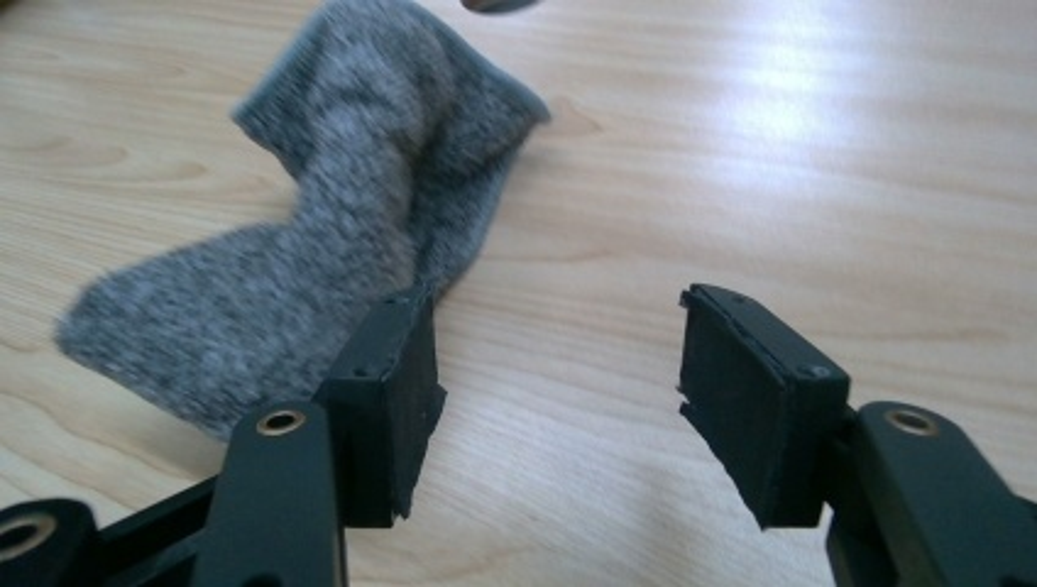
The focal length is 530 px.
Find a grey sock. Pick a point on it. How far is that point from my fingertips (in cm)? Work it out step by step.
Where the fingertips would meet: at (559, 324), depth ≈ 11.2 cm
Grey sock: at (306, 267), depth ≈ 14.5 cm
Ahead = object depth - fingertip depth = 14.5 - 11.2 = 3.3 cm
Right of the fingertips ≈ -6.6 cm
Down from the fingertips ≈ -1.3 cm
Distance = √(ahead² + right² + down²) = √(3.3² + (-6.6)² + (-1.3)²) = 7.5 cm
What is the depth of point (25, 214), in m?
0.234
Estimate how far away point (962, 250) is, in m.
0.165
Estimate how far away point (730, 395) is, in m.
0.085
